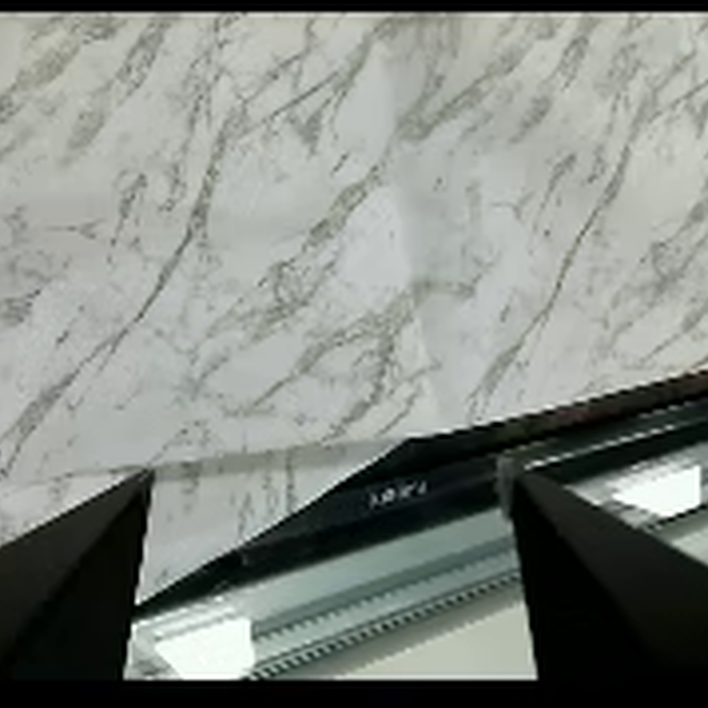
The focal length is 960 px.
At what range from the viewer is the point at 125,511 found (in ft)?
0.474

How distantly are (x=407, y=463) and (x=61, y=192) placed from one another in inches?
6.98

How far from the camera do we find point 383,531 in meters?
0.378

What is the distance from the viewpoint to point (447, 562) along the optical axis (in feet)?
1.311

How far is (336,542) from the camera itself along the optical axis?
0.365 metres

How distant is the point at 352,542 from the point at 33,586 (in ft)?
0.860

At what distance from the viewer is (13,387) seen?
271 millimetres

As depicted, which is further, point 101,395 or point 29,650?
point 101,395

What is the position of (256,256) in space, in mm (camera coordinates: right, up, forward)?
(-32, 32, 310)

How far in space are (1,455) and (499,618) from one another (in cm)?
24.0

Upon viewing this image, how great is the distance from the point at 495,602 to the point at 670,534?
0.126 m

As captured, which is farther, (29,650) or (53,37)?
(53,37)

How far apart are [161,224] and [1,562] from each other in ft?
0.602

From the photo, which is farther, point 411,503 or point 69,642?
point 411,503

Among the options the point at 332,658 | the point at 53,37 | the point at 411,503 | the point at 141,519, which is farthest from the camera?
the point at 411,503

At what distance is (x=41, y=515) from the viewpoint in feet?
0.922

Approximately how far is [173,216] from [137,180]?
0.016m

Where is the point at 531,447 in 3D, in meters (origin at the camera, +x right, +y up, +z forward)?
(0.077, -0.041, 0.421)

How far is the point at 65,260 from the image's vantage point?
27.5 cm

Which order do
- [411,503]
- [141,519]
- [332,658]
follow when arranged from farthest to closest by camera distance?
1. [411,503]
2. [141,519]
3. [332,658]

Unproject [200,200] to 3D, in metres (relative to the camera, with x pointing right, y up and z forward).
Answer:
(-0.048, 0.048, 0.297)

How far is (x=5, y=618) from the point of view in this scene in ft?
0.348

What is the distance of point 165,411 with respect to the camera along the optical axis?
0.299 meters
